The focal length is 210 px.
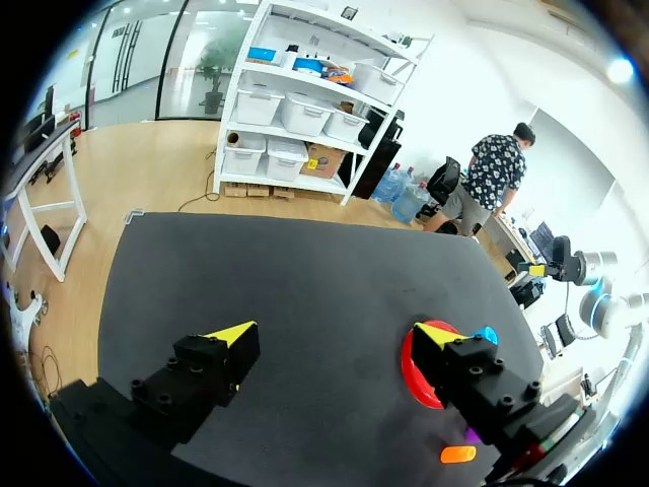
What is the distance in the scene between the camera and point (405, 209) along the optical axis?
195.8cm

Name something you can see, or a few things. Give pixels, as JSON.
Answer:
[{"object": "orange", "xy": [458, 455]}]

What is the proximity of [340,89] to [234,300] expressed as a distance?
4.314ft

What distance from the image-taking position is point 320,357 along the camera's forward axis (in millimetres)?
258

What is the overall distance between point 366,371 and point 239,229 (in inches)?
11.99

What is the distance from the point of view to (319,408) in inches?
8.18

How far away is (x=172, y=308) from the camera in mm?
208

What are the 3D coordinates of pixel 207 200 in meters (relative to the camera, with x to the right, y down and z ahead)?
(-0.860, -0.322, 1.239)

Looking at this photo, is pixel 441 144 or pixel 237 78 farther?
pixel 441 144

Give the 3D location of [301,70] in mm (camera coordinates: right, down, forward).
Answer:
(-191, -1030, 913)

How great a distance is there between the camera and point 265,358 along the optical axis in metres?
0.227

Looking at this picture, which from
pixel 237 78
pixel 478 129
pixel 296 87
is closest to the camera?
pixel 237 78

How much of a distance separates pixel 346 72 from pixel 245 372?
148.6 cm

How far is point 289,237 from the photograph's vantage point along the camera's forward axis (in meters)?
0.380

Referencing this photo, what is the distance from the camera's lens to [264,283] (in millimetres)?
298

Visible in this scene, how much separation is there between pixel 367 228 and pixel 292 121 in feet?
3.394

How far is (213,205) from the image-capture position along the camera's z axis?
1.232 m

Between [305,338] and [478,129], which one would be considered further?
[478,129]
